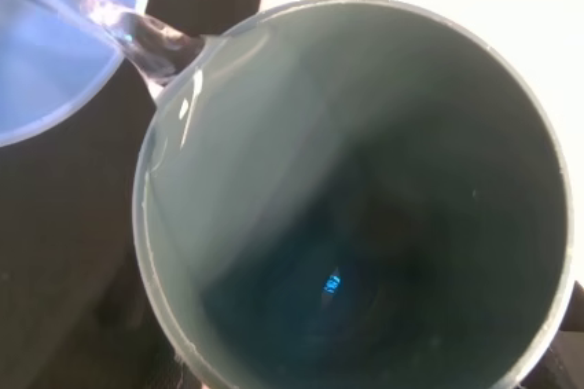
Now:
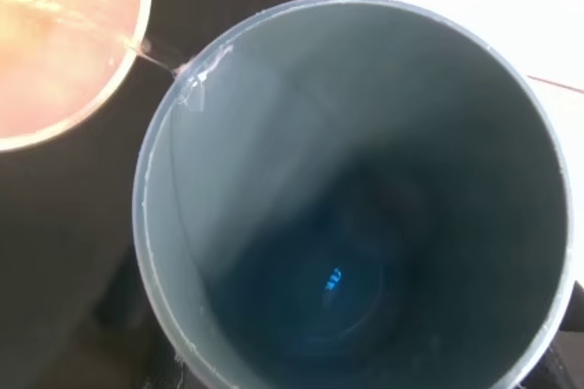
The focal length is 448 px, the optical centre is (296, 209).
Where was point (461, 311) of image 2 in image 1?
on the gripper
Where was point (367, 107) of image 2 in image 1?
moved
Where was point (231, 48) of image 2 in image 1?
moved
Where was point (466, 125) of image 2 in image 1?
on the gripper
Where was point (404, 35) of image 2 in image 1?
on the gripper
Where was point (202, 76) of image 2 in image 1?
moved
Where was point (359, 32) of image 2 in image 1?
moved
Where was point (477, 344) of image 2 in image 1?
on the gripper
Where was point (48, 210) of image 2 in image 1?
out of view
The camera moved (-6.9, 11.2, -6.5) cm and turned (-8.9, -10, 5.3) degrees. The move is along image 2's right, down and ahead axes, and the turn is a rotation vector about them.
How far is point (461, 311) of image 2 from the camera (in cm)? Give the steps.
Same point in image 1: it moves with the camera, so can't triangulate
Estimated depth: about 9.7 cm
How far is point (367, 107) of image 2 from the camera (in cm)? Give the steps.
Same point in image 1: it moved, so can't triangulate
Estimated depth: about 10.2 cm
